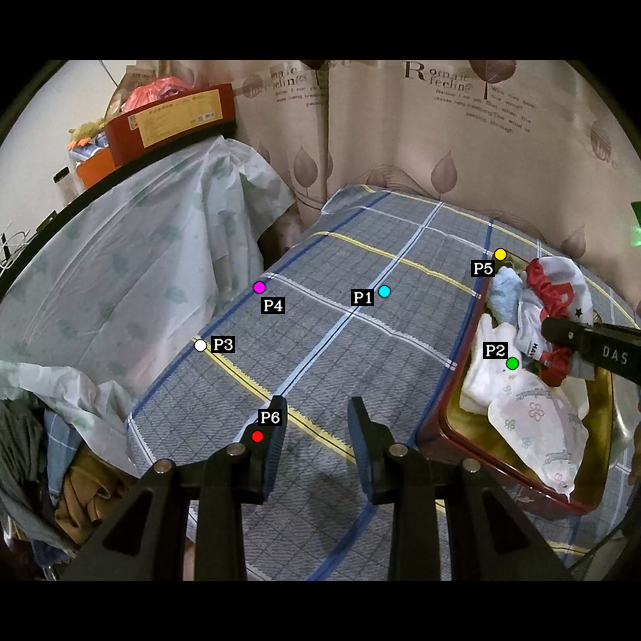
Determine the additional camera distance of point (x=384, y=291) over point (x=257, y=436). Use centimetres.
16.0 cm behind.

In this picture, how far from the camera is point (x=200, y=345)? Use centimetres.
Approximately 22.2 cm.

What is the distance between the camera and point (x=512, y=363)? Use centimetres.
I'd estimate 15.2 cm.

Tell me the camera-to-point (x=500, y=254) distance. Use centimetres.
Maybe 21.2 cm.

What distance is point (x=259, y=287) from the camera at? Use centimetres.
It's roughly 26.4 cm from the lens.

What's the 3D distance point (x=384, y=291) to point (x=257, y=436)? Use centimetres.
Somewhere around 20.4 cm.

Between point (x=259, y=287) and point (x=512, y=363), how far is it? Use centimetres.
Straight line: 26.0 cm.

